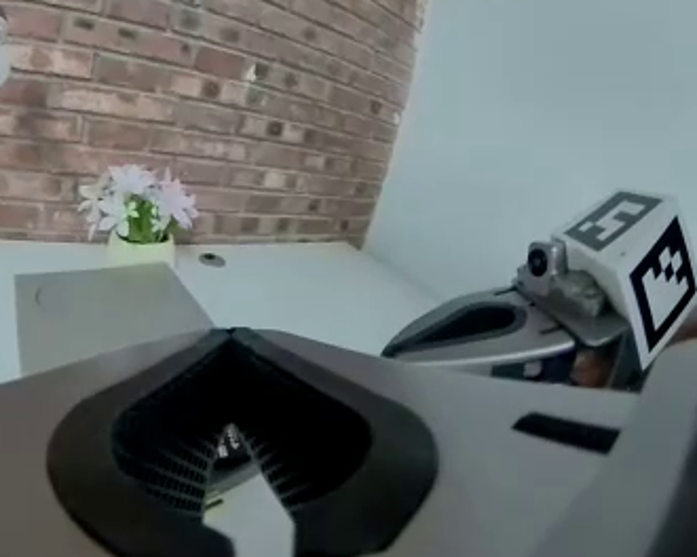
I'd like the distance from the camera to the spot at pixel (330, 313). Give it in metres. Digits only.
0.640

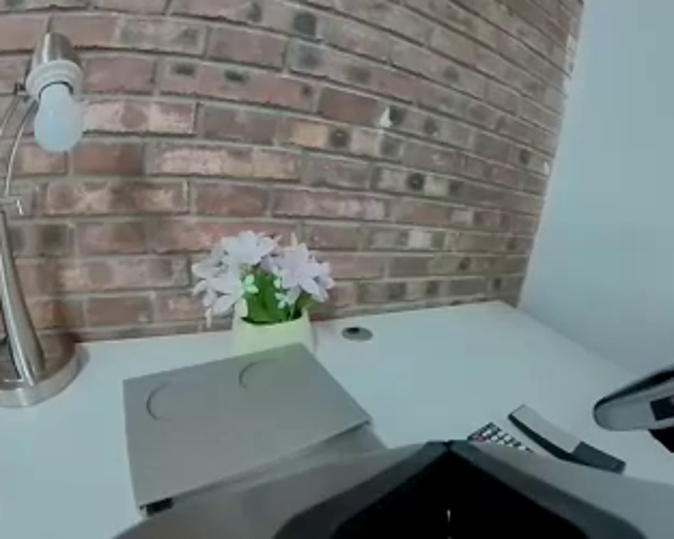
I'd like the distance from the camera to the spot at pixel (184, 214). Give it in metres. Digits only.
0.522

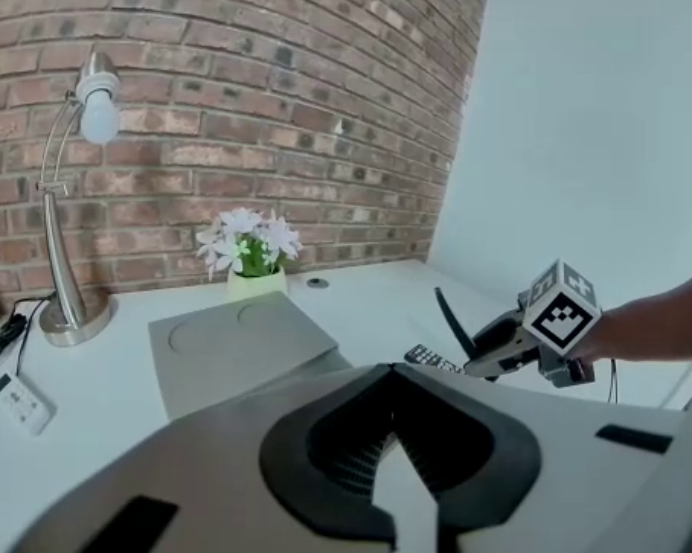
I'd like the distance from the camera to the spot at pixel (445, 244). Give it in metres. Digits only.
0.889

